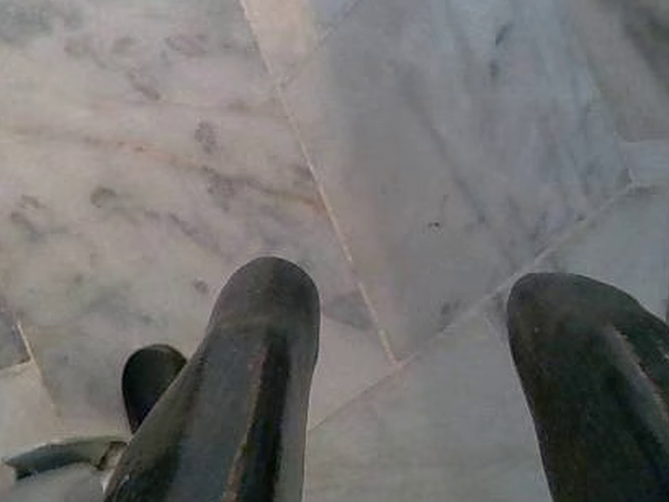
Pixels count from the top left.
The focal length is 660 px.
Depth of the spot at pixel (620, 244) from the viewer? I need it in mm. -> Around 695 mm.
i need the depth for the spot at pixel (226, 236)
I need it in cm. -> 64.7 cm.
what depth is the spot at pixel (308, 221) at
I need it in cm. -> Somewhere near 65.6 cm.
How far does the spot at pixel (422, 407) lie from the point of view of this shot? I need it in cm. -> 66.5 cm, roughly.
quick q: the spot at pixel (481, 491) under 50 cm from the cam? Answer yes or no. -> No
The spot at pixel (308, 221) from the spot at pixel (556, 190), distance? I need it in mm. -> About 261 mm.
